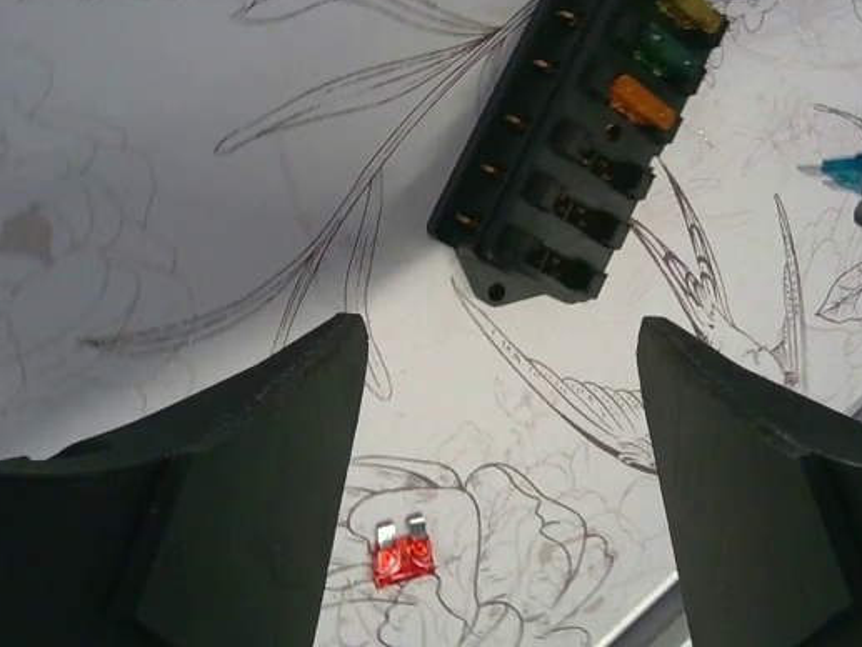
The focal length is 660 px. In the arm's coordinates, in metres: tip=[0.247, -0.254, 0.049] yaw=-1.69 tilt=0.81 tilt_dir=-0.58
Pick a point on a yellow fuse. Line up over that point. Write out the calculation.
Yellow fuse: at (679, 4)
Going straight down, the gripper lands at: (420, 286)
Gap right in the picture ≈ 0.061 m
Gap up in the picture ≈ 0.077 m
Picture right, in the arm's axes = (cos(yaw), sin(yaw)) = (cos(-1.69), sin(-1.69)) = (-0.119, -0.993)
Picture up, in the arm's axes = (-sin(yaw), cos(yaw)) = (0.993, -0.119)
Move = gap right × picture right + gap up × picture up = 0.061 × (-0.119, -0.993) + 0.077 × (0.993, -0.119) = (0.069, -0.070) m
New position = tip + move = (0.247, -0.254) + (0.069, -0.070) = (0.316, -0.324) m
Length of the move = √(0.069² + (-0.070)²) = 0.098 m
Lined up before the move (within 0.02 m)? 0.098 ≥ 0.02, so no
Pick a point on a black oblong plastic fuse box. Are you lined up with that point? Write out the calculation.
Black oblong plastic fuse box: at (549, 180)
Going straight down, the gripper lands at: (420, 286)
Gap right in the picture ≈ 0.025 m
Gap up in the picture ≈ 0.031 m
Picture right, in the arm's axes = (cos(yaw), sin(yaw)) = (cos(-1.69), sin(-1.69)) = (-0.119, -0.993)
Picture up, in the arm's axes = (-sin(yaw), cos(yaw)) = (0.993, -0.119)
Move = gap right × picture right + gap up × picture up = 0.025 × (-0.119, -0.993) + 0.031 × (0.993, -0.119) = (0.028, -0.029) m
New position = tip + move = (0.247, -0.254) + (0.028, -0.029) = (0.275, -0.283) m
Length of the move = √(0.028² + (-0.029)²) = 0.040 m
Lined up (within 0.02 m)? 0.040 ≥ 0.02, so no
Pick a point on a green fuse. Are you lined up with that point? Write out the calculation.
Green fuse: at (661, 54)
Going straight down, the gripper lands at: (420, 286)
Gap right in the picture ≈ 0.057 m
Gap up in the picture ≈ 0.064 m
Picture right, in the arm's axes = (cos(yaw), sin(yaw)) = (cos(-1.69), sin(-1.69)) = (-0.119, -0.993)
Picture up, in the arm's axes = (-sin(yaw), cos(yaw)) = (0.993, -0.119)
Move = gap right × picture right + gap up × picture up = 0.057 × (-0.119, -0.993) + 0.064 × (0.993, -0.119) = (0.057, -0.064) m
New position = tip + move = (0.247, -0.254) + (0.057, -0.064) = (0.304, -0.318) m
Length of the move = √(0.057² + (-0.064)²) = 0.086 m
Lined up (within 0.02 m)? 0.086 ≥ 0.02, so no
